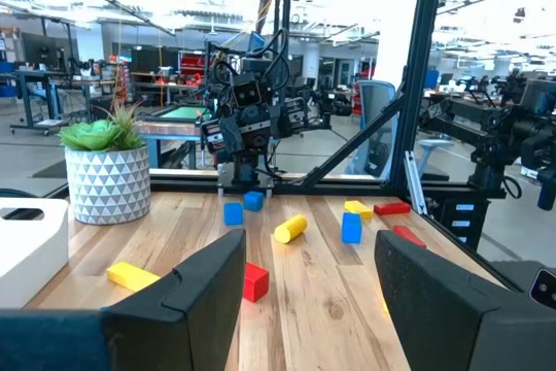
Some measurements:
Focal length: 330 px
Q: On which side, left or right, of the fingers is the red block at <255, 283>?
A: left
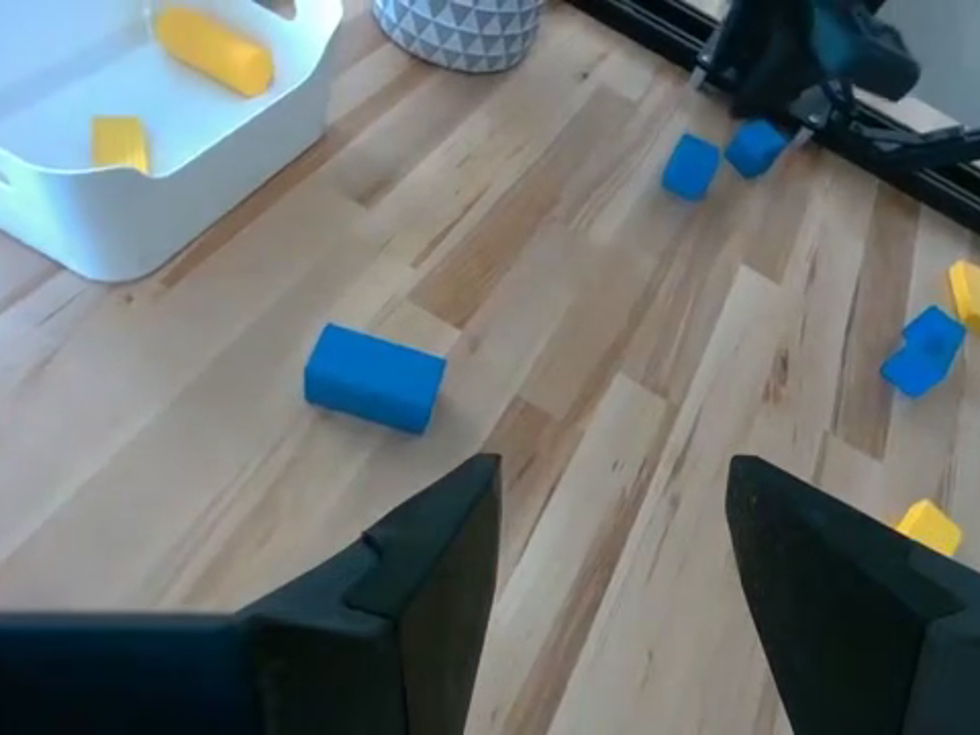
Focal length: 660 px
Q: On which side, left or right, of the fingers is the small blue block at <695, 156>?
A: right
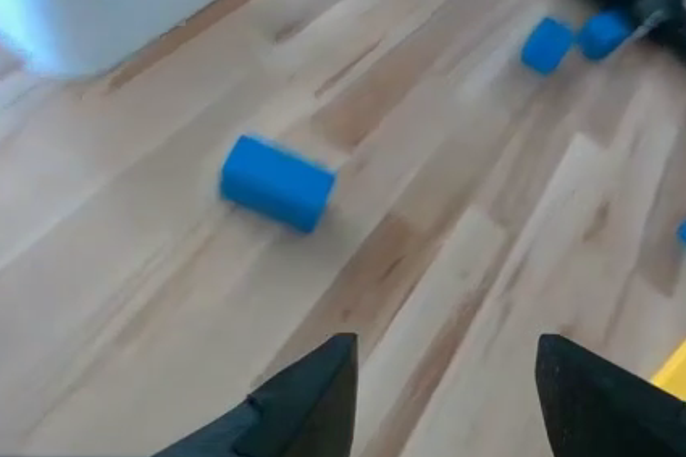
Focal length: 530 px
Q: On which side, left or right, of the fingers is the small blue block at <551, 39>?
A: right
